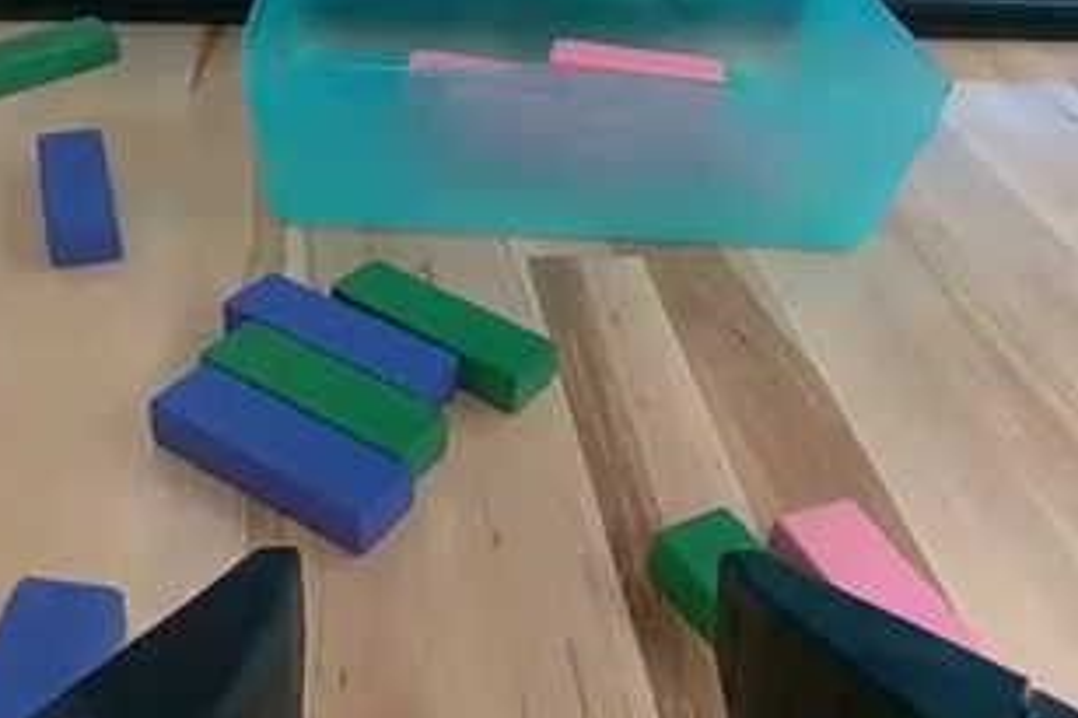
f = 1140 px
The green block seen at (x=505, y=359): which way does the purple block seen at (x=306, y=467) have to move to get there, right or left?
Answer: right
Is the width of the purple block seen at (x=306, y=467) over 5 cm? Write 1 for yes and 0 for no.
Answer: 0
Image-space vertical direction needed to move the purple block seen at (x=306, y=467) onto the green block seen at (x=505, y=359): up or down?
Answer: up
